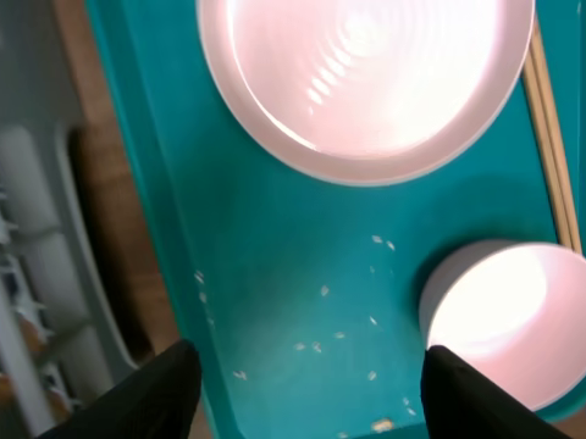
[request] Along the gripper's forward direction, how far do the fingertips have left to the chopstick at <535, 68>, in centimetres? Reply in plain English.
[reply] The remaining forward travel before the fingers are even with the chopstick at <535, 68> is 19.2 centimetres.
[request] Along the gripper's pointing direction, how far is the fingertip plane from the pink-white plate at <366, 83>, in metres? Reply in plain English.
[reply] Looking down the gripper's axis, the fingertips are behind the pink-white plate at <366, 83> by 0.181 metres.
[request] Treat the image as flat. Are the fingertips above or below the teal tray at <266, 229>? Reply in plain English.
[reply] The fingertips appear below the teal tray at <266, 229> in the image.
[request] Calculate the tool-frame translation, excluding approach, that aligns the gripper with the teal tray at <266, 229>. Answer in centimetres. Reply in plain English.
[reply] To center the teal tray at <266, 229> on the tool axis, the gripper moves 2.9 centimetres left and 4.7 centimetres down.
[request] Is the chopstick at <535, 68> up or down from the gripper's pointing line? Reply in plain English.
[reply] In the gripper's own frame, pointing straight at the chopstick at <535, 68> requires the gripper to move up.
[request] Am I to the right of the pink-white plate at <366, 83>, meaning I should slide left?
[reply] no
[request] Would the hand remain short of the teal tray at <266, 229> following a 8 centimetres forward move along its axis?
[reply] yes
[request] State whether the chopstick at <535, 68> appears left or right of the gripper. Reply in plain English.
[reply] The chopstick at <535, 68> is positioned to the gripper's right.
